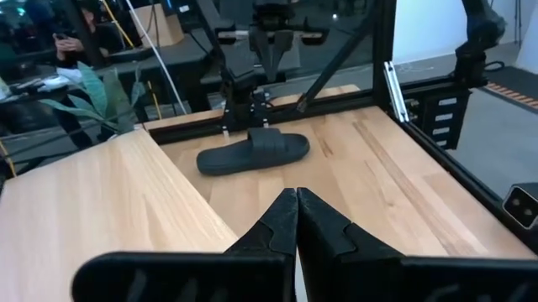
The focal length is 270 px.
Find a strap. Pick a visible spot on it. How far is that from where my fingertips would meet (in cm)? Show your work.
Where the fingertips would meet: at (296, 202), depth ≈ 11.0 cm
Strap: at (266, 137), depth ≈ 55.7 cm
Ahead = object depth − fingertip depth = 55.7 − 11.0 = 44.7 cm
Right of the fingertips ≈ -2.2 cm
Down from the fingertips ≈ -5.3 cm
Total distance = √(ahead² + right² + down²) = √(44.7² + (-2.2)² + (-5.3)²) = 45.1 cm
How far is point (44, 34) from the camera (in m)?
2.60
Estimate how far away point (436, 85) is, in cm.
71.3
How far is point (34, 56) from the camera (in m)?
2.63
